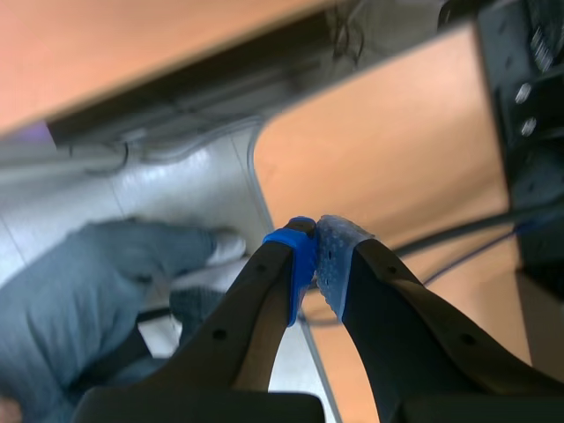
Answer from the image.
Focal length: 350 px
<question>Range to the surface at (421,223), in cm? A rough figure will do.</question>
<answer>The depth is 36cm.</answer>
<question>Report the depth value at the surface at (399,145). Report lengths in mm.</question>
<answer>Looks like 342mm.</answer>
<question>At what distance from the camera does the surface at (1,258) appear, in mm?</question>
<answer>About 1254mm.</answer>
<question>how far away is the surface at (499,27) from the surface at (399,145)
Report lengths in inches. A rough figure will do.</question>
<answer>approx 5in</answer>
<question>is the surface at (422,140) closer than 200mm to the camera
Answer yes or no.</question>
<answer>No</answer>
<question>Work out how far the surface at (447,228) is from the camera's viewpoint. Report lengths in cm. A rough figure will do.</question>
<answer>Somewhere near 36cm.</answer>
